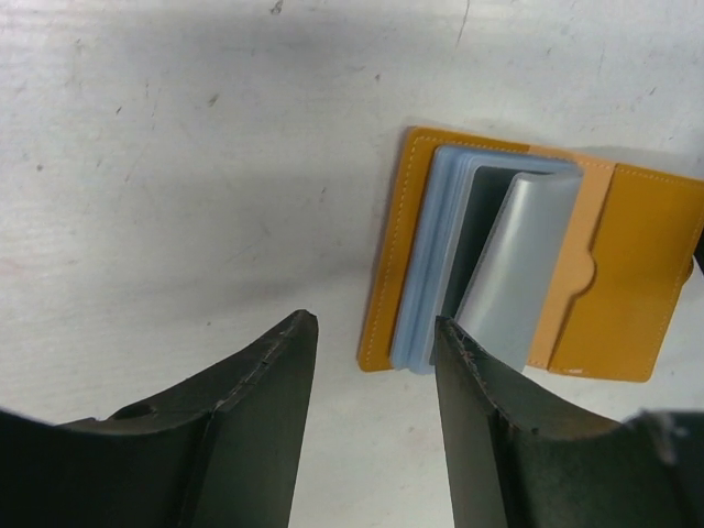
Q1. Say how far the tool tip is from the holder near [640, 270]. (in cm) Answer in JSON.
A1. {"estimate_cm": 14.5}

Q2. How much more must the gripper move forward for its fingers to be level with the cards near [497, 259]? (in cm) Answer in JSON.
A2. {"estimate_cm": 4.1}

Q3. left or right to line up w/ the cards near [497, 259]? Answer in JSON.
A3. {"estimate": "right"}

